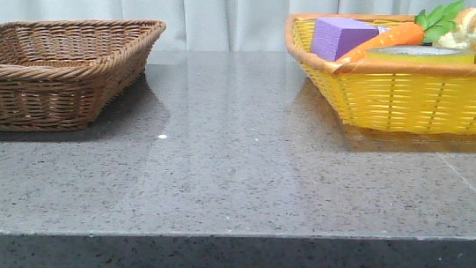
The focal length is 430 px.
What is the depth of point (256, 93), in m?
0.871
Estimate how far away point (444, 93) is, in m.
0.338
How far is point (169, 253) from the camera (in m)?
0.257
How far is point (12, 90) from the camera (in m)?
0.363
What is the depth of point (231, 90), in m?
0.904
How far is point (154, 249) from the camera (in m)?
0.256
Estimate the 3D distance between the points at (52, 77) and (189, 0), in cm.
51.1
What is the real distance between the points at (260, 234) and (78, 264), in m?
0.112
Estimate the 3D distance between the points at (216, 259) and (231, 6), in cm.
69.2
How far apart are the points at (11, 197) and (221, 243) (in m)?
0.150
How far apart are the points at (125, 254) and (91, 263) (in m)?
0.022
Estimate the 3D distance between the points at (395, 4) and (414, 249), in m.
0.714
